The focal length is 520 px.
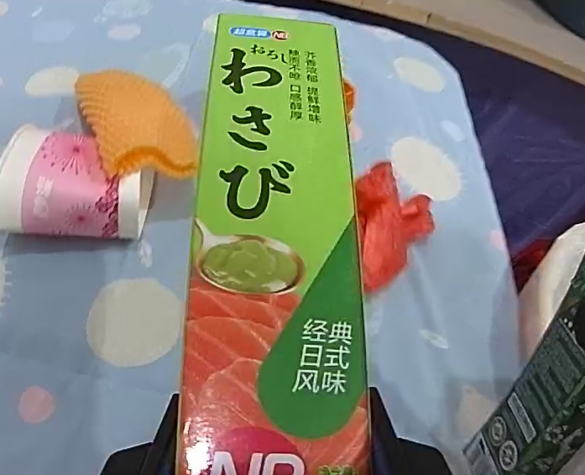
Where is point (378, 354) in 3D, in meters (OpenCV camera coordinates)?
(0.049, 0.065, 0.282)

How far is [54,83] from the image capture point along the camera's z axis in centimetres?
37.5

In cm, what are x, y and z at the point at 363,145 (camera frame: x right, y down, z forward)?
(5.3, -7.0, 38.4)

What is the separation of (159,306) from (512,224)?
0.72 metres

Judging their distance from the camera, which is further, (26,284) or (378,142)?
(378,142)

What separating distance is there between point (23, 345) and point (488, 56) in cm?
61.9

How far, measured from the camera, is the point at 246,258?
0.369 ft

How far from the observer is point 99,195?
0.26m

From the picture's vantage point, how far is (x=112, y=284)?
0.906ft

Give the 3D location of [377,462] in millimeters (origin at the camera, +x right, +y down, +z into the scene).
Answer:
(17, 44, 93)

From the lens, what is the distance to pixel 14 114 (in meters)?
0.35

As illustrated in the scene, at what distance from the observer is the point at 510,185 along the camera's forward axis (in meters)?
0.77

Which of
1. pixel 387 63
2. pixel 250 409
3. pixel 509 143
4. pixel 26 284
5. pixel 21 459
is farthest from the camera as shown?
pixel 509 143

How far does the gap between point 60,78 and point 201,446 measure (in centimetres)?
37.6

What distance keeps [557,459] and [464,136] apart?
0.32 metres

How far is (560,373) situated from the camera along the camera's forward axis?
0.540 ft

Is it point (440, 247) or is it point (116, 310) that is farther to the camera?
point (440, 247)

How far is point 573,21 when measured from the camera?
57.0 cm

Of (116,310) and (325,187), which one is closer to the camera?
(325,187)

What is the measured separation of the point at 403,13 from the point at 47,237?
1.369 ft

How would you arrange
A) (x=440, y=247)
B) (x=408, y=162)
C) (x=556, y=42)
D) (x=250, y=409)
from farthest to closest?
(x=556, y=42) → (x=408, y=162) → (x=440, y=247) → (x=250, y=409)

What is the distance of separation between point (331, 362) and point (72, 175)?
21.2 centimetres

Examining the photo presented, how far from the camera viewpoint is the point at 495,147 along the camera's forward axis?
0.72 metres
